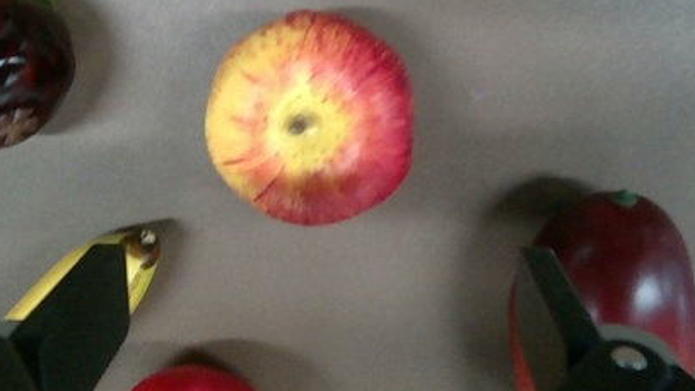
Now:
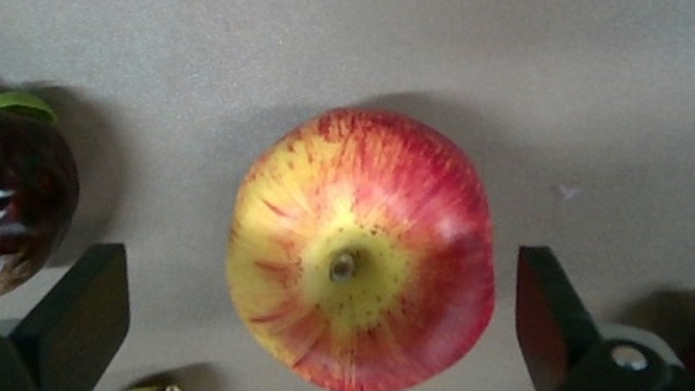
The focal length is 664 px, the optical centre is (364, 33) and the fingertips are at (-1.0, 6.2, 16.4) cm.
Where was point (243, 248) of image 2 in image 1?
[222, 107]
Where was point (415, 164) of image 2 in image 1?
[359, 51]
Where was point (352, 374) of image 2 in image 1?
[300, 206]
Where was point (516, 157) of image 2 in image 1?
[438, 65]
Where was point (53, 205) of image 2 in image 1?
[59, 74]
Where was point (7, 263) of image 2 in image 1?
[21, 116]
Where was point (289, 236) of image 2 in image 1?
[259, 98]
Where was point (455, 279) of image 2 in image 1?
[382, 137]
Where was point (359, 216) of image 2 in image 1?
[314, 87]
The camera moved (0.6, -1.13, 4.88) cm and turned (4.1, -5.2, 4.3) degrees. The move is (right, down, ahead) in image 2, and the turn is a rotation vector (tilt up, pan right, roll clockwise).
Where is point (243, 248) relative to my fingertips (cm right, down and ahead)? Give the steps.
Same point in image 1: (222, 107)
Lens distortion: small
With the camera's turn undone = (222, 107) rotated by (-4.1, 5.2, -4.3) degrees = (290, 162)
Parallax in y = 162 - 248 = -86 px
Pixels from centre = 162 - 33 = 129 px
Depth = (focal length * move down - pixels from centre * move ahead) / parallax = (664 * (-1.13) - 129 * 4.88) / (-86) = (-750.32 - 629.52) / (-86) = -1379.84 / (-86) = 16.0 cm
Right of the camera = (x - centre x) * depth / focal length = (243 - 364) * 16.0 / 664 = -2.9 cm
Down from the camera = (y - centre y) * depth / focal length = (248 - 33) * 16.0 / 664 = 5.2 cm
Offset = (right, down, depth) - fingertips = (-2.9, 5.2, 16.0) - (-1.0, 6.2, 16.4) = (-1.9, -1.0, -0.4) cm
Between the fingers? maybe
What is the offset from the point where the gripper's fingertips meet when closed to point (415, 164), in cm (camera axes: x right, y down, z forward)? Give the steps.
Same point in image 1: (359, 51)
Lens distortion: small
With the camera's turn undone = (359, 51) rotated by (-4.1, 5.2, -4.3) degrees = (423, 97)
Parallax in y = 97 - 164 = -67 px
Pixels from centre = 97 - 33 = 64 px
Depth = (focal length * move down - pixels from centre * move ahead) / parallax = (664 * (-1.13) - 64 * 4.88) / (-67) = (-750.32 - 312.32) / (-67) = -1062.64 / (-67) = 15.9 cm
Right of the camera = (x - centre x) * depth / focal length = (415 - 364) * 15.9 / 664 = 1.2 cm
Down from the camera = (y - centre y) * depth / focal length = (164 - 33) * 15.9 / 664 = 3.1 cm
Offset = (right, down, depth) - fingertips = (1.2, 3.1, 15.9) - (-1.0, 6.2, 16.4) = (2.2, -3.1, -0.5) cm
Between the fingers? no
